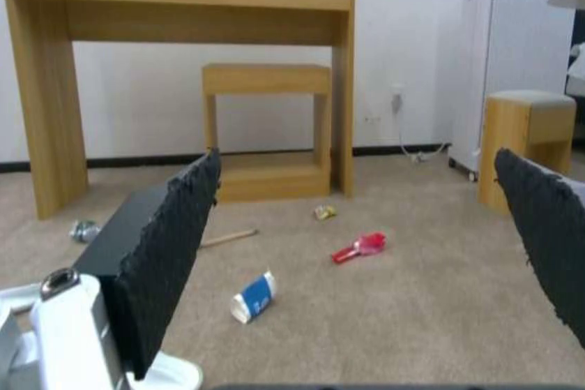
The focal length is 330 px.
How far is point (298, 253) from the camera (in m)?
1.234
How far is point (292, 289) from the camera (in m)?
1.048
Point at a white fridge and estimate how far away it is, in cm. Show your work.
Location: (514, 37)
Edge pixels: (461, 50), (567, 60)
Apparent size = √((567 − 461)² + (60 − 50)²) = 106 px
Physical size ≈ 59.2 cm
Depth = focal length × physical size / apparent size = 330 × 59.2 / 106 = 184.3 cm
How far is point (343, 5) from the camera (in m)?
1.543
